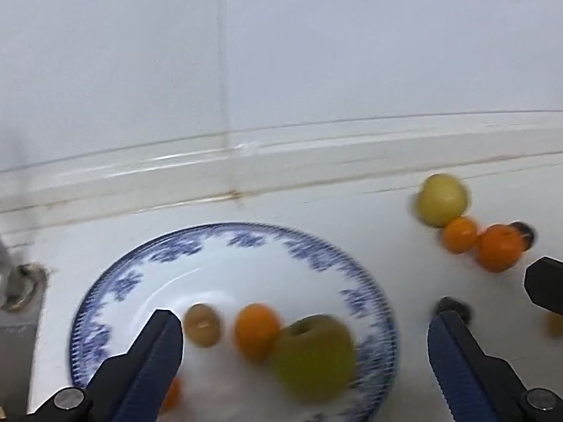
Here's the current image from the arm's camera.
Prompt: To centre the tap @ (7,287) in the photo, should the tap be slid right or left, as seen from the camera?
Response: Right.

Prompt: Seen from the camera, does reaching the small orange @ (255,324) from its right put the hand between the tap and the small orange @ (255,324)?
Response: No.

Prompt: A horizontal line sweeps down the photo from the top edge. Which of the green-yellow fruit @ (311,361) or the tap does it touch first?
Response: The tap.

